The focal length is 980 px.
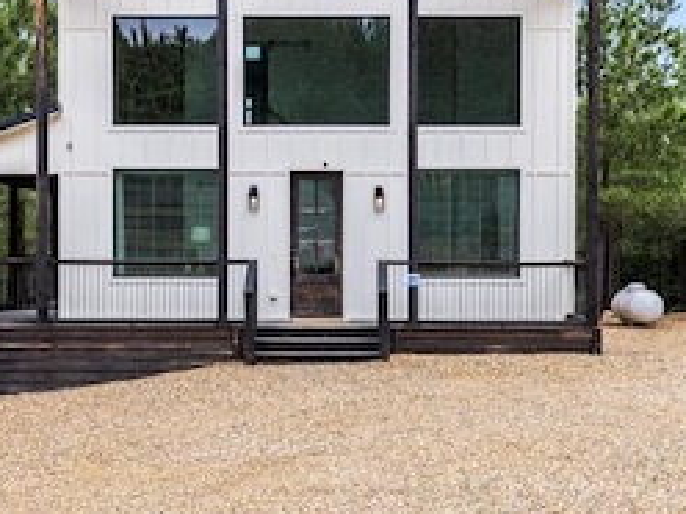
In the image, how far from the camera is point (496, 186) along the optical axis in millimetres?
15062

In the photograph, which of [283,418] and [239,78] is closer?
[283,418]

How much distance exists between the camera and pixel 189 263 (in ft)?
44.3

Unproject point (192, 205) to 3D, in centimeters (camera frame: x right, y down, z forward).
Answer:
(-230, -78, 1496)

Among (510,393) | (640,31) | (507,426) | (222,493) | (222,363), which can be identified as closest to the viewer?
(222,493)

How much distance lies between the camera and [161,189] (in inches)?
590

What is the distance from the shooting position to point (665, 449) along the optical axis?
7820 mm

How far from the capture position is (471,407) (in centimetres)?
973

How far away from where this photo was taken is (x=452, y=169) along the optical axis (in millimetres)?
15034

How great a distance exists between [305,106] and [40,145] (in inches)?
157

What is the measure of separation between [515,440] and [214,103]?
8.65 metres

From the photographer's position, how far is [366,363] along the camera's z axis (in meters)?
12.8

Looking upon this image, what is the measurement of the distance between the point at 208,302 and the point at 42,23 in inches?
182

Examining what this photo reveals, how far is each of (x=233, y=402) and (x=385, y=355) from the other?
3.07 m

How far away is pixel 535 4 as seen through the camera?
15133 millimetres

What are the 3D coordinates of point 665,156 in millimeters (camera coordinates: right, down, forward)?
(8510, -2670, 26219)

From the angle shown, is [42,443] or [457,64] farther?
[457,64]

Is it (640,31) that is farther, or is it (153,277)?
(640,31)

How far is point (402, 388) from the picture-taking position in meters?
10.9

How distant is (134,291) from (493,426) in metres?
7.49

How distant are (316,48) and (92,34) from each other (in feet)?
11.3

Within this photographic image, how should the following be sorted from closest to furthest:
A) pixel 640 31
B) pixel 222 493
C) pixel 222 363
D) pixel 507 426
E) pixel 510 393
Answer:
pixel 222 493 < pixel 507 426 < pixel 510 393 < pixel 222 363 < pixel 640 31

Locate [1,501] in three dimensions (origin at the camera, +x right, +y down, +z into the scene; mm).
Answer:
(-2507, 1794, 7158)
